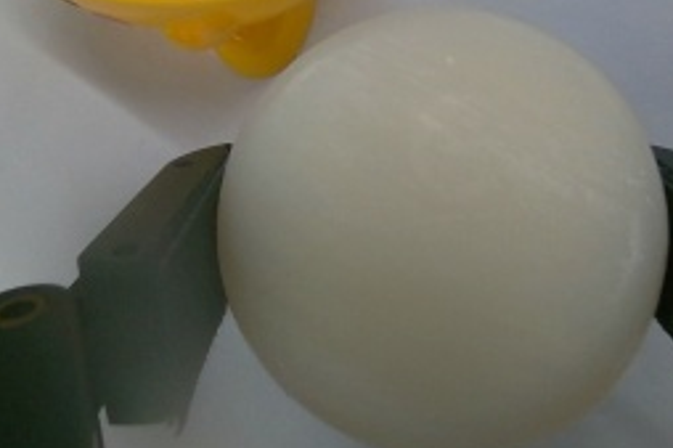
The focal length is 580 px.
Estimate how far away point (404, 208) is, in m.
0.07
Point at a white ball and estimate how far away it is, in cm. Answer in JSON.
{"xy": [441, 213], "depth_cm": 7.4}
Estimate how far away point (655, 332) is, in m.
0.14
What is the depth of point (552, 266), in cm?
7.3
